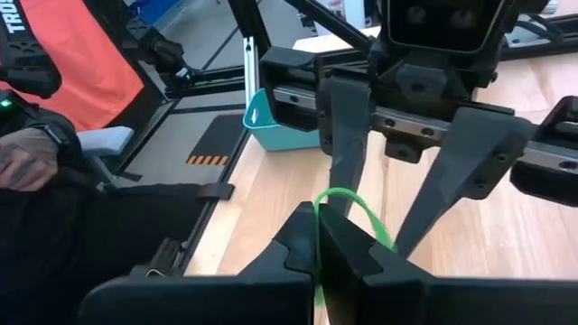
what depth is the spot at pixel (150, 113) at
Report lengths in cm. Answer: 223.4 centimeters from the camera.
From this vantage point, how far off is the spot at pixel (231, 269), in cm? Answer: Somewhere near 34.1 centimeters.
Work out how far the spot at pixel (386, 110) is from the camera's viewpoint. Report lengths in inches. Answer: I'd say 6.4 inches.
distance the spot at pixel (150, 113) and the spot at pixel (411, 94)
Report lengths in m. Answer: Approximately 2.401 meters.
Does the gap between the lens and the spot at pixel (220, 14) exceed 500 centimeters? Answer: no
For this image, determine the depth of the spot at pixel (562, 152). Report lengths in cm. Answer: The spot at pixel (562, 152) sits about 13.1 centimeters away.
